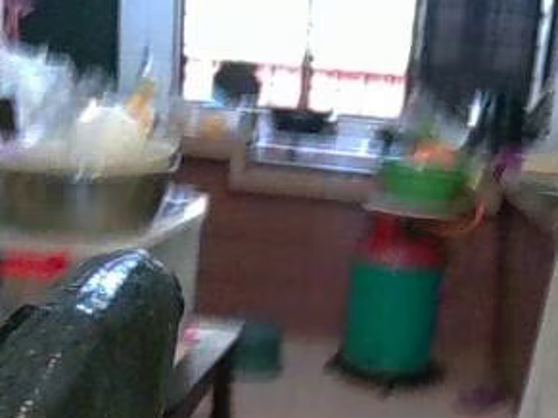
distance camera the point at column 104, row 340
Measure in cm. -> about 8 centimetres
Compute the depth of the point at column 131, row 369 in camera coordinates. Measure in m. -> about 0.08 metres
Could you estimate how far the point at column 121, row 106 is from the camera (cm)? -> about 124 centimetres
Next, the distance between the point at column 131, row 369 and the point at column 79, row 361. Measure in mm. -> about 11 millimetres
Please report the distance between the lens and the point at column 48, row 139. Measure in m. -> about 1.21 metres
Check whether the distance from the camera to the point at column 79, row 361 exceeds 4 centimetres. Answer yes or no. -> yes
